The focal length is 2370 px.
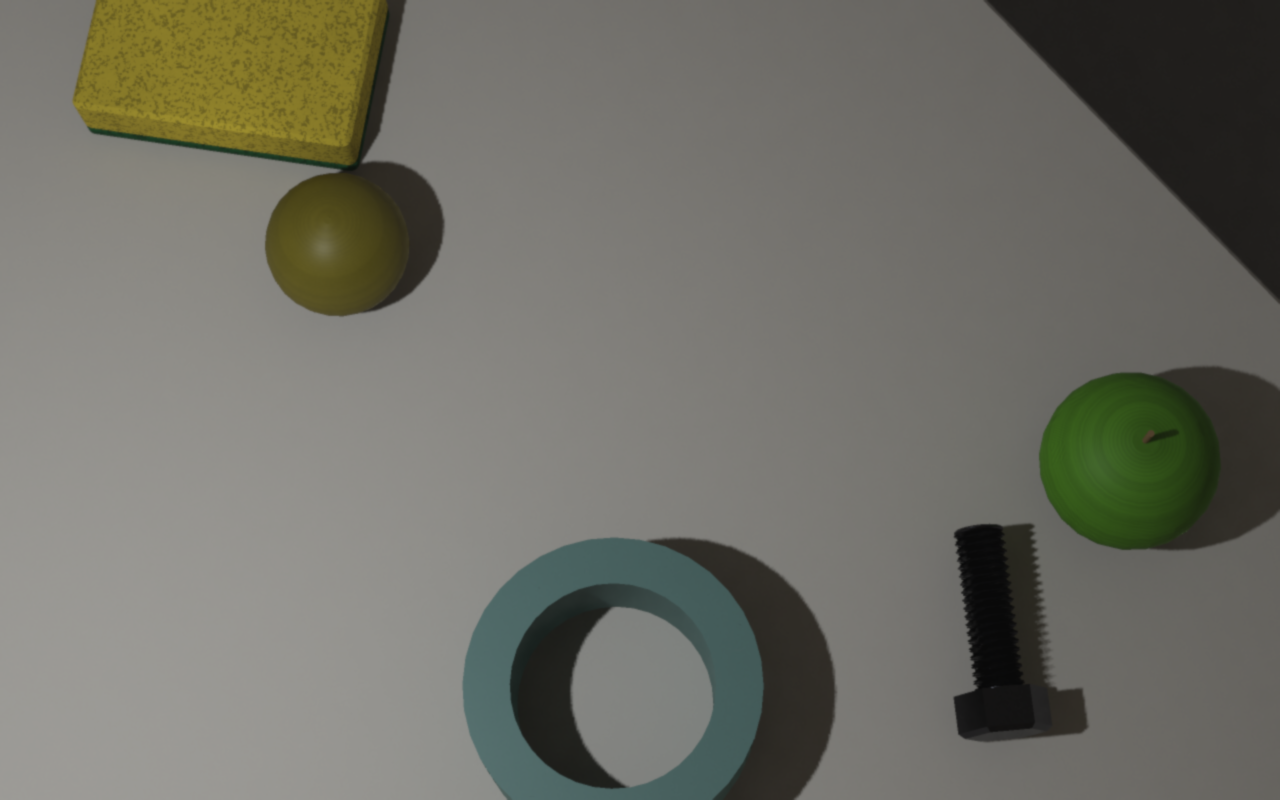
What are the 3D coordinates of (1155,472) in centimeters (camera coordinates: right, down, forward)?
(19.1, 2.7, 87.7)

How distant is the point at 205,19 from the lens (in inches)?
37.93

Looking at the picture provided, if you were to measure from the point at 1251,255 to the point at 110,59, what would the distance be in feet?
3.326

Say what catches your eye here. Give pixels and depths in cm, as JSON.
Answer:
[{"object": "bolt", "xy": [994, 646], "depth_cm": 90.0}]

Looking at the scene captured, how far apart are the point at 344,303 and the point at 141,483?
11.1cm

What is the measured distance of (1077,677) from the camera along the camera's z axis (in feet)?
3.015

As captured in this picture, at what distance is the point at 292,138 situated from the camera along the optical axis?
3.120 ft

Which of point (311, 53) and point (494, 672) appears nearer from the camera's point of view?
point (494, 672)

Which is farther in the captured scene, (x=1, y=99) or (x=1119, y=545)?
(x=1, y=99)

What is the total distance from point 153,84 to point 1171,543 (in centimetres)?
44.6

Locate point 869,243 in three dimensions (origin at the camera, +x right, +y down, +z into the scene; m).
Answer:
(0.094, -0.064, 0.967)

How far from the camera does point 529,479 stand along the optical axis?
942mm

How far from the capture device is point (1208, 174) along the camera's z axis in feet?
5.560

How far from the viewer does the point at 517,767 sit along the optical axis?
2.833ft

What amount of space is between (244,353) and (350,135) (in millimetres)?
98

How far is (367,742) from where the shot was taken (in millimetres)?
914

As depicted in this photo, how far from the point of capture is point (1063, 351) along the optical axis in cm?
95.4
